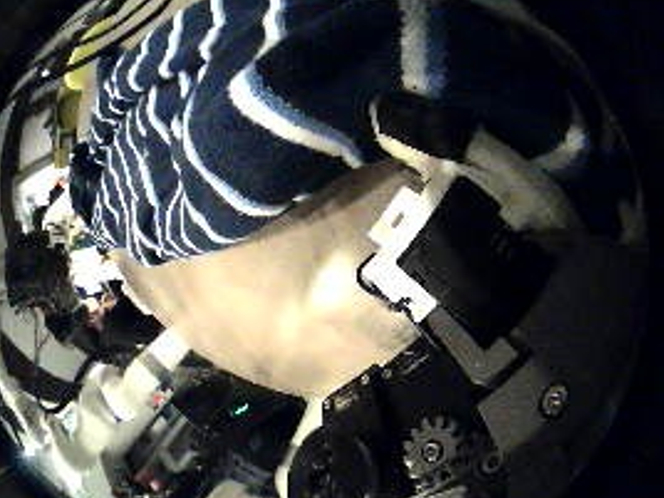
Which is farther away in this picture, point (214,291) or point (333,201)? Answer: Point (214,291).
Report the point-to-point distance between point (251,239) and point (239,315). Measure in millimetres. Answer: Straight line: 98 millimetres.
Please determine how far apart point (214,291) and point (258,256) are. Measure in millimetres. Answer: Roughly 88 millimetres in a straight line.
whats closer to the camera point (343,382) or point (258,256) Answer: Point (258,256) sits closer.
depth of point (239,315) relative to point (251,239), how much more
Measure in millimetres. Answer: That's about 49 millimetres.
